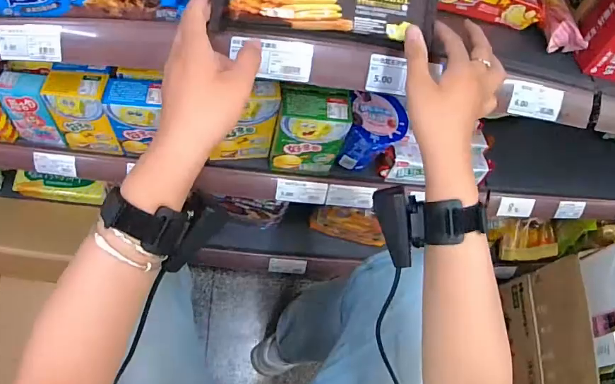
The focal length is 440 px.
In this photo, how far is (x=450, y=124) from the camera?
0.33m

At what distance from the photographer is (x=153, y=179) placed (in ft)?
0.93

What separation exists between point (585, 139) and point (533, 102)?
445mm

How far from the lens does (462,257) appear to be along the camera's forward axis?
13.22 inches

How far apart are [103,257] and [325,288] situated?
0.63m

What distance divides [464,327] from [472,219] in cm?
8.9

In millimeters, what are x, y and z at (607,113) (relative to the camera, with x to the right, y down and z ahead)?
(393, -90, 464)

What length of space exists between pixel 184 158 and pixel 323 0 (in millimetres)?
186

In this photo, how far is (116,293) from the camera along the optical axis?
0.905ft

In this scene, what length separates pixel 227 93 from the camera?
0.30 meters

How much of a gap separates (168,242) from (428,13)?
0.31 m

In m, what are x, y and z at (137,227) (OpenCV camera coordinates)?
(-0.114, 0.026, 0.280)

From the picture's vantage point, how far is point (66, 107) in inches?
19.48

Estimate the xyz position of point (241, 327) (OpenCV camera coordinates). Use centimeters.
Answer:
(-14.1, 30.6, 93.5)

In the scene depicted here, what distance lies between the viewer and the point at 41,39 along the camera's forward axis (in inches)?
13.95

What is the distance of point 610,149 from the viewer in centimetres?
78.4

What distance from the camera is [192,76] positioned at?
0.29 meters
